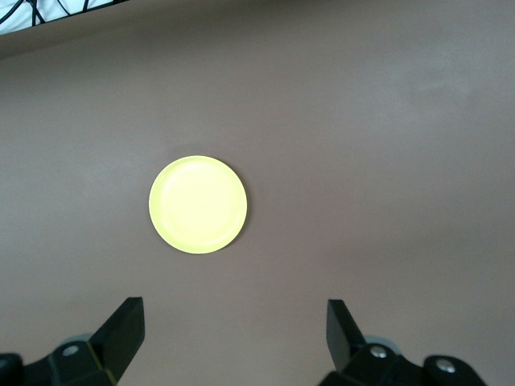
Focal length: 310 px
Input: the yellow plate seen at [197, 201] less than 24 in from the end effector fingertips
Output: Yes.
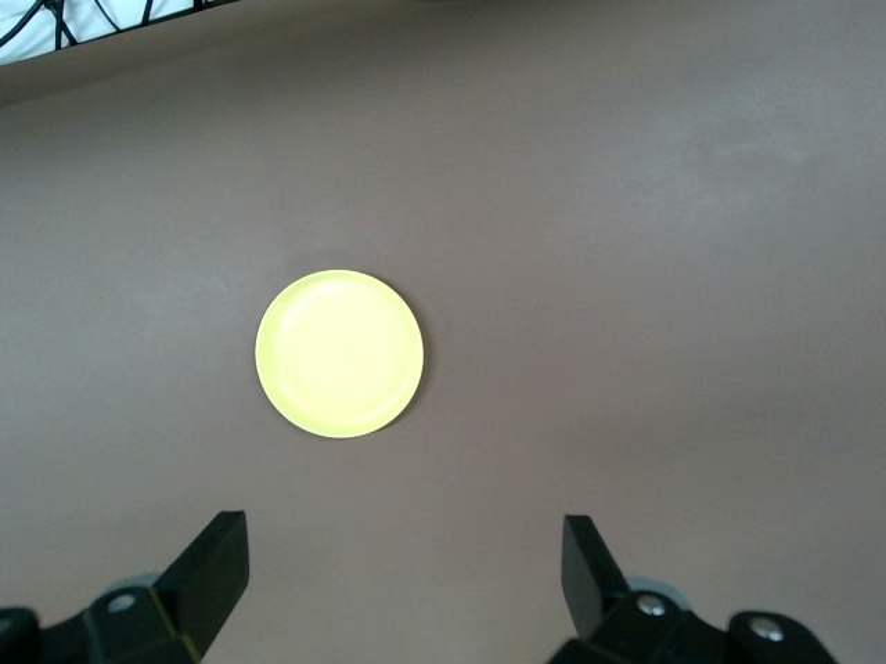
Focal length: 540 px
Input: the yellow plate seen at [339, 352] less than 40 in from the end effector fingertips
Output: Yes.
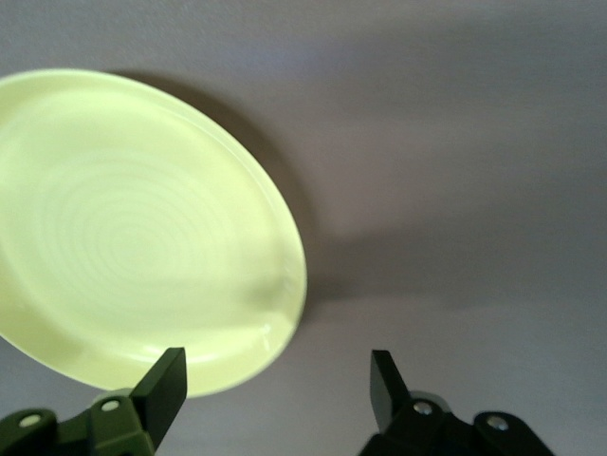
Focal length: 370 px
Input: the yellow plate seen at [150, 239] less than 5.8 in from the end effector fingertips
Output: Yes.
